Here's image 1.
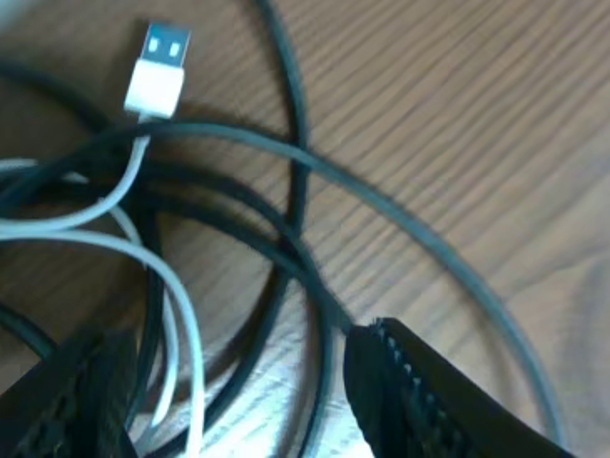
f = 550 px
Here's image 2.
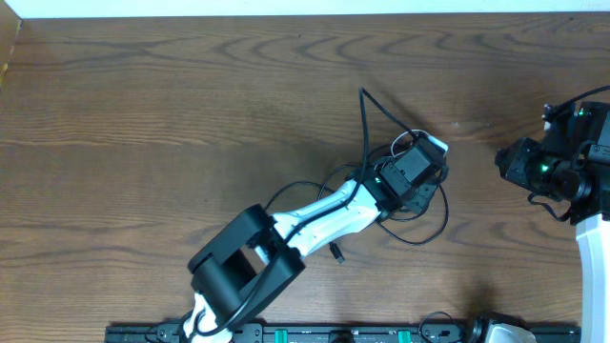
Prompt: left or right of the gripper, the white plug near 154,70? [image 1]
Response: Left.

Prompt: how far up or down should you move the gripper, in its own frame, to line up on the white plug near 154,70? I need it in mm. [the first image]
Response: 28 mm up.

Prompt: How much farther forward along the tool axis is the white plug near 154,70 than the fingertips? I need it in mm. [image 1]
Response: 73 mm.

